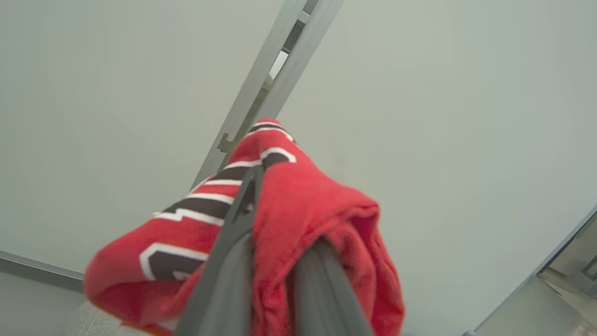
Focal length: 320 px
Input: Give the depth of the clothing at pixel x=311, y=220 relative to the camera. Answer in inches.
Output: 3.0 in
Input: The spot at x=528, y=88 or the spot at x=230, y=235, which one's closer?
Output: The spot at x=230, y=235
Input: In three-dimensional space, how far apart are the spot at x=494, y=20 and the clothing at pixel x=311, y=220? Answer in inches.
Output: 27.6 in
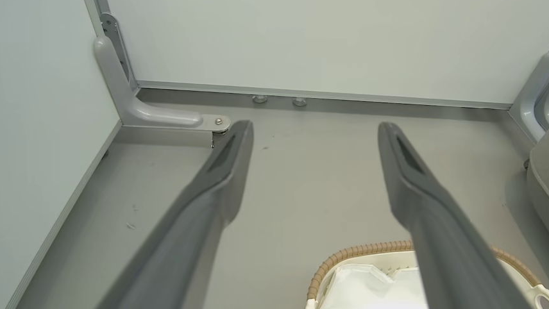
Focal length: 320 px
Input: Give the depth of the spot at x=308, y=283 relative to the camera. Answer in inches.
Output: 20.4 in
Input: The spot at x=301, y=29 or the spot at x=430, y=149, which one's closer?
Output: The spot at x=301, y=29
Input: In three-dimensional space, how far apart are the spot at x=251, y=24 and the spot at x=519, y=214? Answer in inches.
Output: 26.1 in
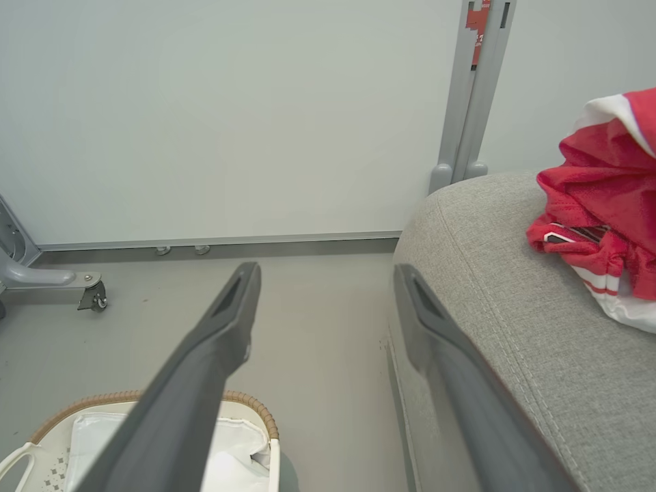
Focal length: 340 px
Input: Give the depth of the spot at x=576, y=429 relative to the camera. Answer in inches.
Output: 7.3 in
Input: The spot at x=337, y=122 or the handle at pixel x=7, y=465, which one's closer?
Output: The handle at pixel x=7, y=465
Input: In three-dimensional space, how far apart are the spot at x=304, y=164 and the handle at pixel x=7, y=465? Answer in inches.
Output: 23.1 in
